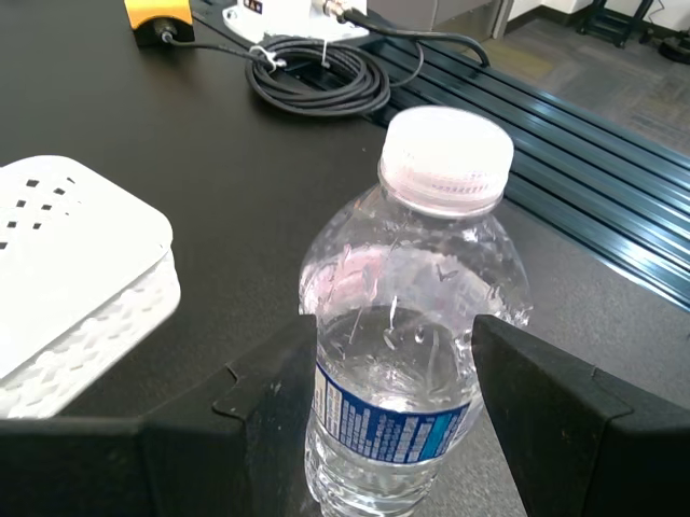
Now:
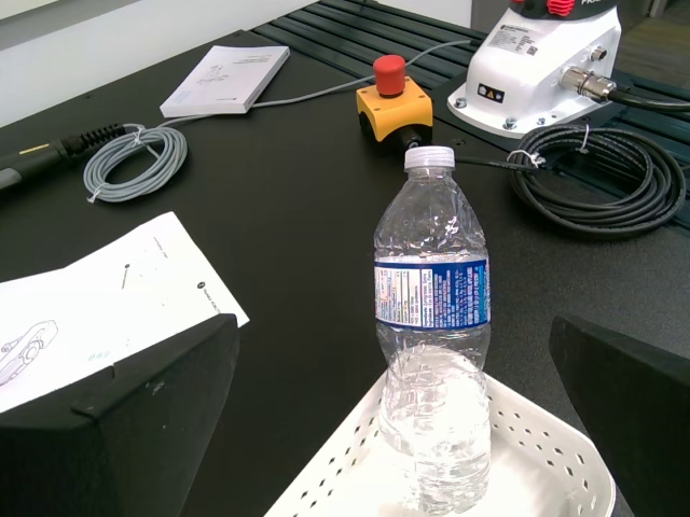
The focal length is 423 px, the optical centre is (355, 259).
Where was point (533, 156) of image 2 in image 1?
[270, 55]
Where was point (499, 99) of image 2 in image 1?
[259, 10]
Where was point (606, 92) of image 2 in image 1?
[340, 11]
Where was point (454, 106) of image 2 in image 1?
[226, 17]
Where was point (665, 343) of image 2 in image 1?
[327, 191]
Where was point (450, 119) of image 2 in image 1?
[220, 27]
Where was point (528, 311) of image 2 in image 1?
[223, 166]
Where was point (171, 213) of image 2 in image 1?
out of view
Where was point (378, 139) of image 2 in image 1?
[133, 27]
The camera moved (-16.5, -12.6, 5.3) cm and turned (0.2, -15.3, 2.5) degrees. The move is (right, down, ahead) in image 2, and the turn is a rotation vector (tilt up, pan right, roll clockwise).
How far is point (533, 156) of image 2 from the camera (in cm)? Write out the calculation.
In image 1: (270, 55)
Lens distortion: small
Corrected for the turn = (270, 55) rotated by (-0.2, 15.3, -2.5) degrees = (376, 62)
Parallax in x = 376 - 533 = -157 px
Pixels from centre = 376 - 355 = 21 px
Depth = (focal length · move right - pixels from centre · move ahead) / parallax = (423 · (-16.5) - 21 · 5.3) / (-157) = (-6979.5 - 111.3) / (-157) = -7090.8 / (-157) = 45.2 cm
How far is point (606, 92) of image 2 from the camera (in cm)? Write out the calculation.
In image 1: (340, 11)
Lens distortion: small
Corrected for the turn = (340, 11) rotated by (-0.2, 15.3, -2.5) degrees = (443, 6)
Parallax in x = 443 - 606 = -163 px
Pixels from centre = 443 - 355 = 88 px
Depth = (focal length · move right - pixels from centre · move ahead) / parallax = (423 · (-16.5) - 88 · 5.3) / (-163) = (-6979.5 - 466.4) / (-163) = -7445.9 / (-163) = 45.7 cm
